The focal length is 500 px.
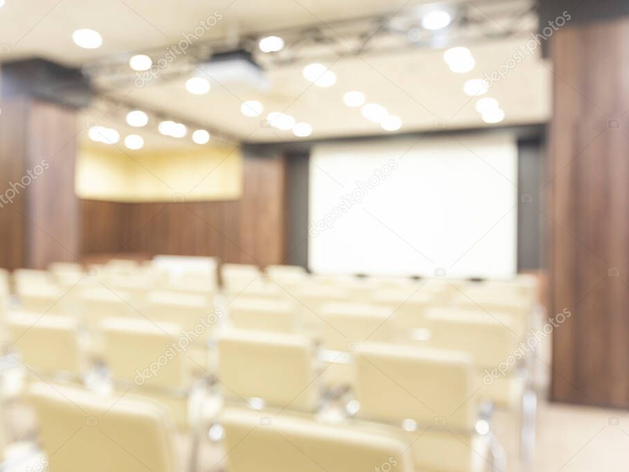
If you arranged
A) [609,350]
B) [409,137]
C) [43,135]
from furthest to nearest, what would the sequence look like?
[409,137] > [43,135] > [609,350]

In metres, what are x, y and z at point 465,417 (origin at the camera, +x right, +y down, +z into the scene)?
(0.72, 0.86, 2.39)

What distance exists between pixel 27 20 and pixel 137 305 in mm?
4540

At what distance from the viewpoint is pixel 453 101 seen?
9.96 meters

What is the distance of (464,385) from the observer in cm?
232

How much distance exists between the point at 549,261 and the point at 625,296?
0.70 metres

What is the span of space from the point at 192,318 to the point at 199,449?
1.27 metres

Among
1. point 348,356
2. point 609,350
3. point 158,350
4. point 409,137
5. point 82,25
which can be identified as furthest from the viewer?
point 409,137

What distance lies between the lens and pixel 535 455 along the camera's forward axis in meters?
3.46

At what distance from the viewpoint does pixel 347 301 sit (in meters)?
5.05

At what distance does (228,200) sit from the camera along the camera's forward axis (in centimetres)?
1560

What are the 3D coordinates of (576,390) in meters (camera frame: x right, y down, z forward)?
(2.44, 1.43, 4.65)

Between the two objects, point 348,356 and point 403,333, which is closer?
point 348,356

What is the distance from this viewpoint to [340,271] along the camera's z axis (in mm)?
14131

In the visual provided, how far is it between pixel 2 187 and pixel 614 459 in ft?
30.4

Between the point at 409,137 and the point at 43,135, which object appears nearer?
the point at 43,135

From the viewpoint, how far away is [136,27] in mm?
6998

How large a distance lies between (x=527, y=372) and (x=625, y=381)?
963 mm

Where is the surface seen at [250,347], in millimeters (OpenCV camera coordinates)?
(-354, 621, 2800)

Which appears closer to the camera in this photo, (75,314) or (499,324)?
(499,324)

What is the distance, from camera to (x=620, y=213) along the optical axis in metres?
4.60

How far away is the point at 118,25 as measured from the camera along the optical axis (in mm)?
6916

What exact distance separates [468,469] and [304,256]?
40.4 ft
